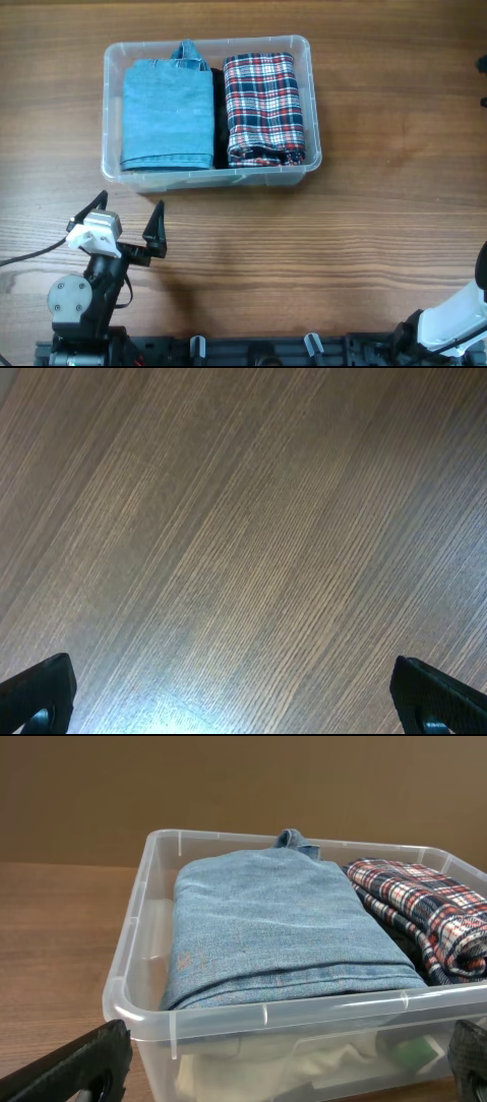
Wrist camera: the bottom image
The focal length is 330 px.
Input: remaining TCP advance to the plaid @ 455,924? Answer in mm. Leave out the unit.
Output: 155
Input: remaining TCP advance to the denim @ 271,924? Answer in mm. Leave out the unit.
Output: 152
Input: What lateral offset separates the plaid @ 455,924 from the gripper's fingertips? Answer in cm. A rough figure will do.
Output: right by 13
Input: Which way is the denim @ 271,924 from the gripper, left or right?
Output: left
